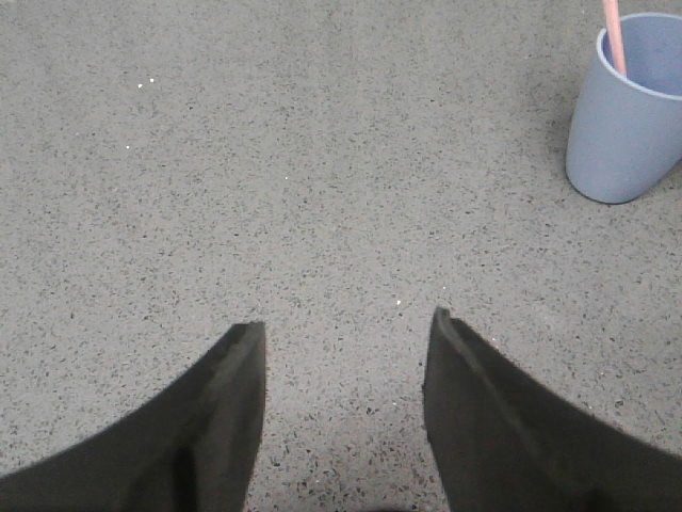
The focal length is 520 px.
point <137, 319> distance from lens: 33.4 cm
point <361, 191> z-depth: 38.5 cm
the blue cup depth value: 29.7 cm
